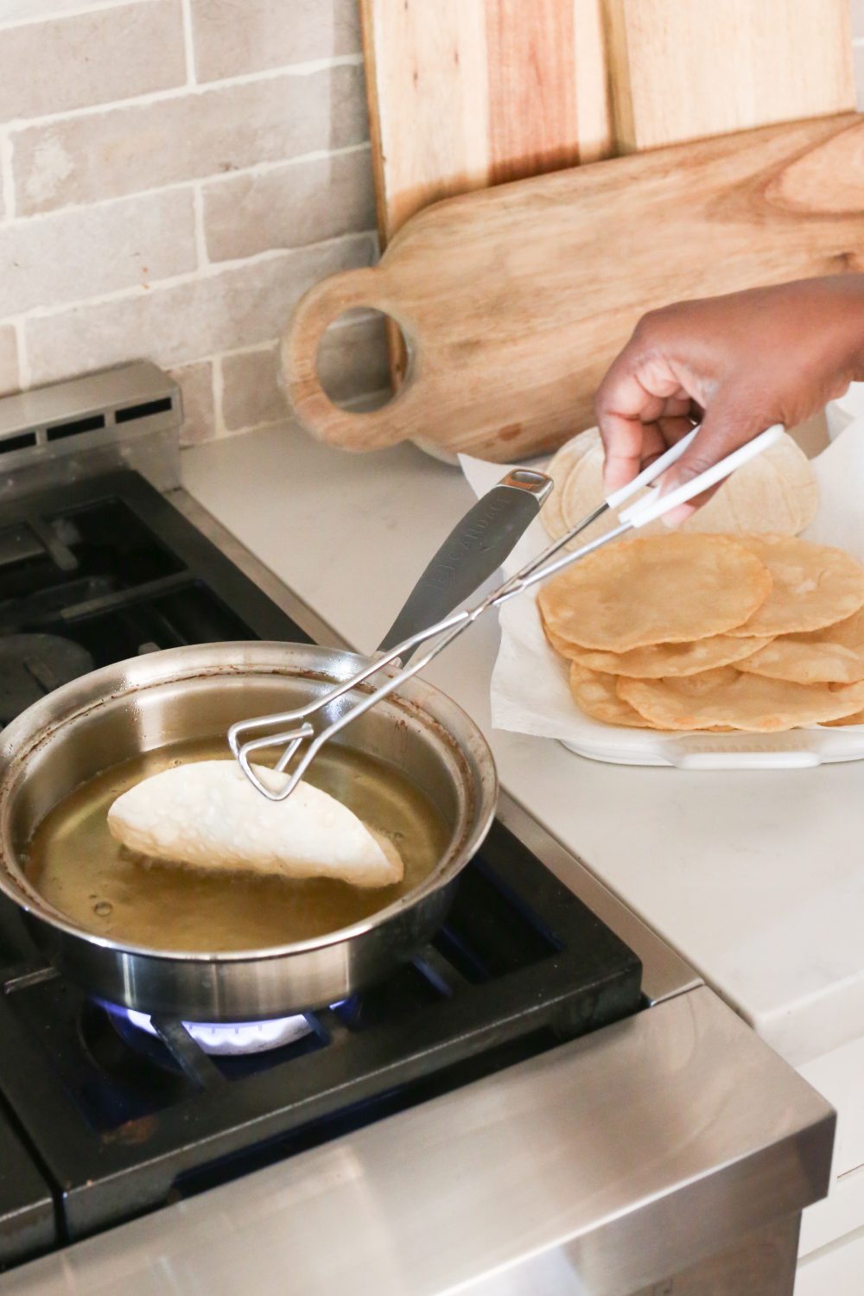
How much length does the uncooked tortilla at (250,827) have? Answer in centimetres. 12.3
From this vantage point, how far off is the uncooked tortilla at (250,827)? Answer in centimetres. 99.9
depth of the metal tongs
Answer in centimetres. 104.8
